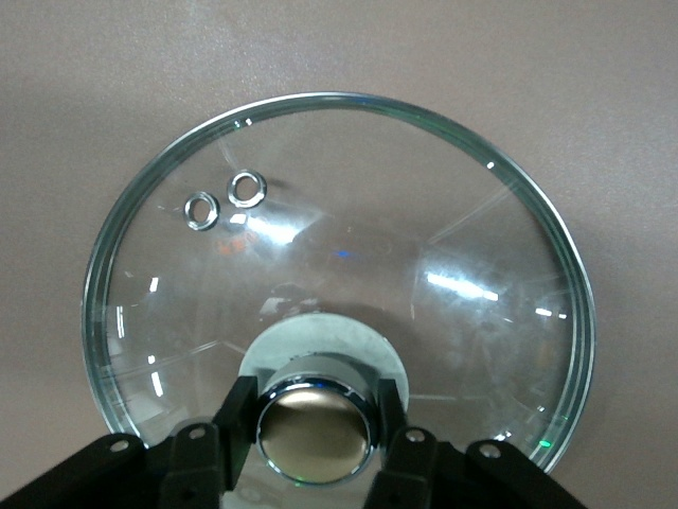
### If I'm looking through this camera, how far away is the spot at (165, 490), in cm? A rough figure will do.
9 cm.

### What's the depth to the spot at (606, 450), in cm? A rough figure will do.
21 cm.

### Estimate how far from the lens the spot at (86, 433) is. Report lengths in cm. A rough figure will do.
22 cm.

